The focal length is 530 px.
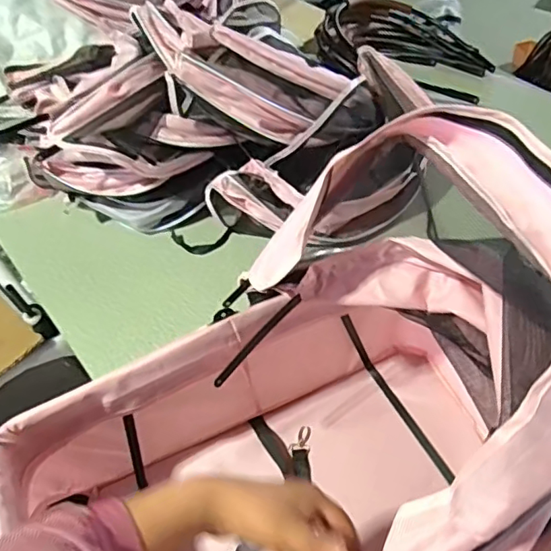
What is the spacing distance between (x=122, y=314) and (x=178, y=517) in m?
0.722

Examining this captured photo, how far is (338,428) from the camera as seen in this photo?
0.736 metres

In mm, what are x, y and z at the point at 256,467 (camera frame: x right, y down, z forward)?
(-24, 264, 701)

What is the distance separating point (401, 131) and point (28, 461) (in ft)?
1.683

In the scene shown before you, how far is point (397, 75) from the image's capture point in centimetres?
114.2

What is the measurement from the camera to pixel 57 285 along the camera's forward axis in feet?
3.807

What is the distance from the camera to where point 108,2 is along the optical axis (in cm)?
141.6

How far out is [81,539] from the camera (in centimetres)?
34.2

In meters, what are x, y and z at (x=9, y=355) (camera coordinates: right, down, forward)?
(-0.586, 0.192, 1.261)

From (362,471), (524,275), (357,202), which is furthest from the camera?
(357,202)

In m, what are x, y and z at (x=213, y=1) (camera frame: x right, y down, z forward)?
(-0.144, -0.685, 1.528)

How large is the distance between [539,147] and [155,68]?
84.0cm

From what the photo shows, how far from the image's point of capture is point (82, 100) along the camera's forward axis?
1025mm

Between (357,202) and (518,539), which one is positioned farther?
(357,202)

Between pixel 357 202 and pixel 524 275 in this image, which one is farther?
pixel 357 202

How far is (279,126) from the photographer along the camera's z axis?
40.96 inches

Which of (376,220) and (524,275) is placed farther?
(376,220)

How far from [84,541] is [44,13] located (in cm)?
137.5

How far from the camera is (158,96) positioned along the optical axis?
1.048 metres

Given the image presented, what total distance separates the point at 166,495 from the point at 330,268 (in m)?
0.312

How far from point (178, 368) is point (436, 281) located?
31.0 cm

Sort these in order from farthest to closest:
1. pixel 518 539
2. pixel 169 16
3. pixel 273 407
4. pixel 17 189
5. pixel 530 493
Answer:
1. pixel 17 189
2. pixel 169 16
3. pixel 273 407
4. pixel 518 539
5. pixel 530 493

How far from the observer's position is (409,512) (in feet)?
1.233
